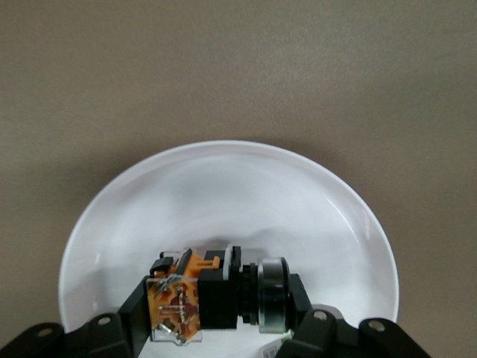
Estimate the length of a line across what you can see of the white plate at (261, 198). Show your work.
Real span ≈ 16.0 cm
Edge pixels: (70, 237), (383, 231)
Apparent span = √((383 − 70)² + (237 − 231)²) = 313 px
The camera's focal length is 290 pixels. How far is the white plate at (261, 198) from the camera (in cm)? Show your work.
Depth = focal length × real span ÷ apparent span = 290 × 16.0 ÷ 313 = 14.8 cm
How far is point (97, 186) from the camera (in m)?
0.16
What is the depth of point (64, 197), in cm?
16.3
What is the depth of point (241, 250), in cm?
16.5
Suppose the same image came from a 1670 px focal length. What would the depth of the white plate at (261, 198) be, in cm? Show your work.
Depth = focal length × real span ÷ apparent span = 1670 × 16.0 ÷ 313 = 85.4 cm
